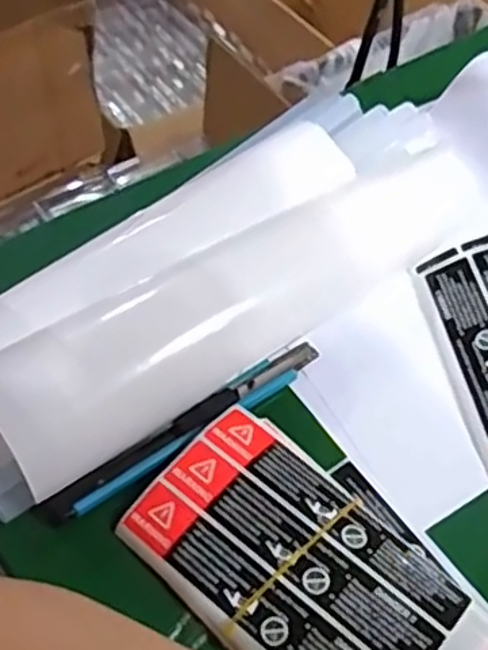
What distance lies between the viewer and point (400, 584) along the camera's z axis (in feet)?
0.946

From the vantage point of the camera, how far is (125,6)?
1.840m

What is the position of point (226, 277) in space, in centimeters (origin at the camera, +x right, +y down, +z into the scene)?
(-0.8, -2.1, 36.6)

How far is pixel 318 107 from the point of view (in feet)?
1.530

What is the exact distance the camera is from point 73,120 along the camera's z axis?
48.65 inches

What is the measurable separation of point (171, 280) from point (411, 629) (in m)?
0.176

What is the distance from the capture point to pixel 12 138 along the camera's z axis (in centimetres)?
122.9

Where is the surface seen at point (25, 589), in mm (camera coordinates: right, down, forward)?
(-78, 94, 272)

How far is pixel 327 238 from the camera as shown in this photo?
39.4 centimetres

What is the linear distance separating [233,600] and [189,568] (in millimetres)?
20

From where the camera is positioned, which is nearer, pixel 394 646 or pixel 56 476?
pixel 394 646

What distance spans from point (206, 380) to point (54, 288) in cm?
7.7

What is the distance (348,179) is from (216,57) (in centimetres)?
78.9

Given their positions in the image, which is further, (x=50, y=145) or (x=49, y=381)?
(x=50, y=145)

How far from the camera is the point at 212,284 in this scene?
0.361 meters

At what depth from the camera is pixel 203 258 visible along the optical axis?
0.365 metres

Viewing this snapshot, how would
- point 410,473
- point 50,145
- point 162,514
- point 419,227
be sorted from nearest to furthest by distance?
1. point 162,514
2. point 410,473
3. point 419,227
4. point 50,145

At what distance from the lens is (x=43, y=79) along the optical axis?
1.163 meters

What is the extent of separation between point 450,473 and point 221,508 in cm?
10.4

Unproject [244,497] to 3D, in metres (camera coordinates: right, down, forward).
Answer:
(0.000, 0.068, 0.307)

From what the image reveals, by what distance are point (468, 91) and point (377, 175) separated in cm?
9.7

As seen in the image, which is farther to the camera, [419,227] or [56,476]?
[419,227]

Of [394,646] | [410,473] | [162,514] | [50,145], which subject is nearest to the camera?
[394,646]
